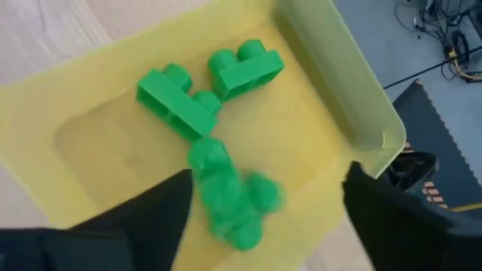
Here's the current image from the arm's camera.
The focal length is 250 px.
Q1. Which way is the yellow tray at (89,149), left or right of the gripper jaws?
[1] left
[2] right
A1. 1

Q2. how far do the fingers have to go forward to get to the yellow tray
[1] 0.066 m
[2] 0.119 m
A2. 1

